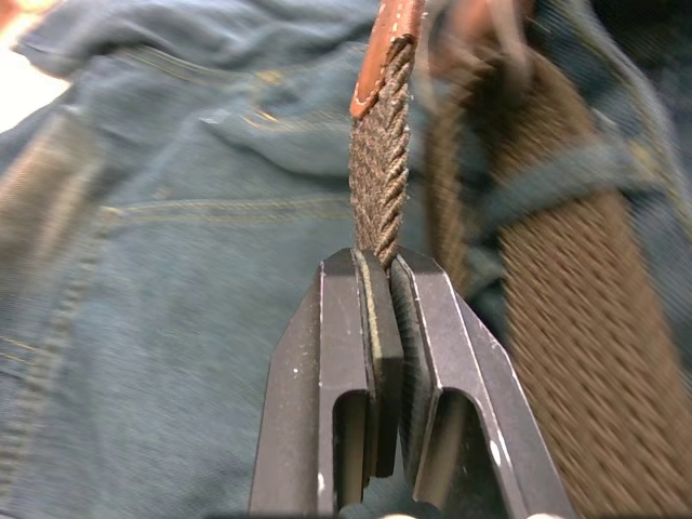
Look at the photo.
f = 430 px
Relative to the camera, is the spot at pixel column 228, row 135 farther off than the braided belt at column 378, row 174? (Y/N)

Y

